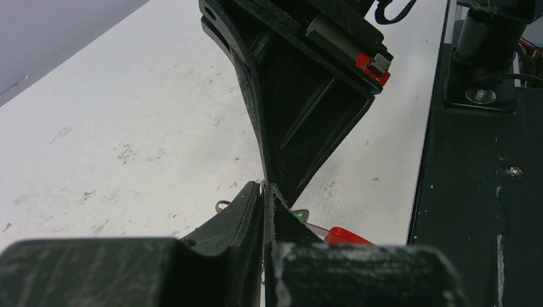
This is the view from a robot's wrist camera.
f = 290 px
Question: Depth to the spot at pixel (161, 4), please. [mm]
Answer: 738 millimetres

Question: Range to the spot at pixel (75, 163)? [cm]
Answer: 39.5 centimetres

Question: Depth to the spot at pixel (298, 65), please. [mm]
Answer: 150 millimetres

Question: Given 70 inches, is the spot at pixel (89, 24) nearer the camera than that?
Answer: yes

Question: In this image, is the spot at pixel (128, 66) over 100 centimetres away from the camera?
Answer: no

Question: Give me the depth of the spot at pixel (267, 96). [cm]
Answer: 15.0 centimetres

